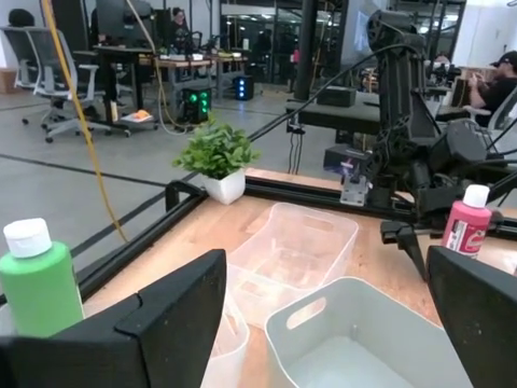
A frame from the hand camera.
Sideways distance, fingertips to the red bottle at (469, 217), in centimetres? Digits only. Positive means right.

+22.4

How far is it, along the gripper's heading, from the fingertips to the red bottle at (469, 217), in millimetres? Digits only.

329

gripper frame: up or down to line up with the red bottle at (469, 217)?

down

